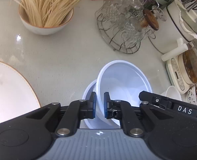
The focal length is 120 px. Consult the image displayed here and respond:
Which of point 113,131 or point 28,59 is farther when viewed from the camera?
point 28,59

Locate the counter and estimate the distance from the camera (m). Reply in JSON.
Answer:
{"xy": [61, 55], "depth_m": 0.261}

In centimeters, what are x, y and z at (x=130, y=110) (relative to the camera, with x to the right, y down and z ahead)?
(2.4, 2.3, 9.0)

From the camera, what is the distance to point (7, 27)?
210 mm

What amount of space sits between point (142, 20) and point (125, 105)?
0.223 metres

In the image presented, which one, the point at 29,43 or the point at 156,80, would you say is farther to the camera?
the point at 156,80

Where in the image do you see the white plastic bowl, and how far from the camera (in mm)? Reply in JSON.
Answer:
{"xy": [122, 81], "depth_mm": 224}

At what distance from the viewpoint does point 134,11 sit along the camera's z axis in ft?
0.786

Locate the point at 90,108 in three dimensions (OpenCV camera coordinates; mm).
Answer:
(-7, 25, 106)

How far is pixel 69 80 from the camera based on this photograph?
10.09 inches

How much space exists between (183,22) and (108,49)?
28.0cm

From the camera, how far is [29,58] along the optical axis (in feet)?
0.736

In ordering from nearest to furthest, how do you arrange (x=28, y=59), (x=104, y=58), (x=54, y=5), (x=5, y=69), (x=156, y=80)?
(x=5, y=69)
(x=54, y=5)
(x=28, y=59)
(x=104, y=58)
(x=156, y=80)

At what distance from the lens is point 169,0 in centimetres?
36.6

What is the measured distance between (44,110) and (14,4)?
0.318 metres

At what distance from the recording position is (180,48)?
0.342 metres

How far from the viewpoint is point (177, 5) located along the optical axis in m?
0.352

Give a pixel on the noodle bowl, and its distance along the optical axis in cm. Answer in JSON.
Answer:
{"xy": [46, 23], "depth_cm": 21.2}

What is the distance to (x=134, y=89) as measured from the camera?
0.226m

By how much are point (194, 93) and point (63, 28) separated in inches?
22.11
